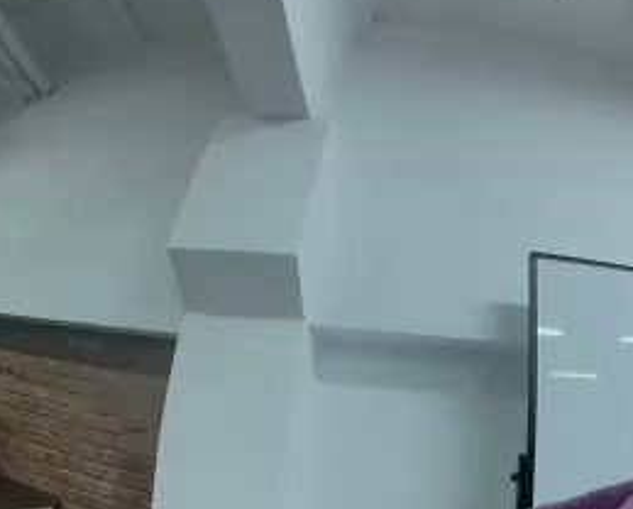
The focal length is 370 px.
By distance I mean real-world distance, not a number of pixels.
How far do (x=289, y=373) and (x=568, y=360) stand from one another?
30.44 inches

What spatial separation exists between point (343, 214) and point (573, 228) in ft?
2.65

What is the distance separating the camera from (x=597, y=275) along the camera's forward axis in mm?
848

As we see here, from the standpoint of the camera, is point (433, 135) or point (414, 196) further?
point (433, 135)

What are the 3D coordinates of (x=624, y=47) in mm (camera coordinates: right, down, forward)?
(1430, -1199, 1429)

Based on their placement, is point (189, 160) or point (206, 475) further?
point (189, 160)

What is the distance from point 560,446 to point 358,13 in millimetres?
1920

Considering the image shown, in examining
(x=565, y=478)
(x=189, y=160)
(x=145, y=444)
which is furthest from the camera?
(x=189, y=160)

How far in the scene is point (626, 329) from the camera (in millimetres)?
752

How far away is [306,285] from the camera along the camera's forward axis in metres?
1.11

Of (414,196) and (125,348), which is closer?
(414,196)

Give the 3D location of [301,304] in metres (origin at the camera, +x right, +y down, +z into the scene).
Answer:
(-0.045, 0.142, 1.097)

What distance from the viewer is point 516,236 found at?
3.699 feet

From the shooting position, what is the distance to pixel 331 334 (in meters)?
1.18

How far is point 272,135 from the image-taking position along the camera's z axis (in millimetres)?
1286

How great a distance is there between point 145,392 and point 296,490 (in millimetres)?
696

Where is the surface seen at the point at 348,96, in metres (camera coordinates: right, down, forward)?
(0.105, -0.664, 1.593)

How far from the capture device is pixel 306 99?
125.0 centimetres

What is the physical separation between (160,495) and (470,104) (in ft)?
5.88

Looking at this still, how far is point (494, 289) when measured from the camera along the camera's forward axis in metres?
1.05

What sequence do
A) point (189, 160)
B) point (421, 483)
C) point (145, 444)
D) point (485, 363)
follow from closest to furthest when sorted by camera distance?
point (421, 483), point (485, 363), point (145, 444), point (189, 160)

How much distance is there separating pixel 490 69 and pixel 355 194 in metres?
0.94

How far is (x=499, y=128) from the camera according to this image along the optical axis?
1379 mm
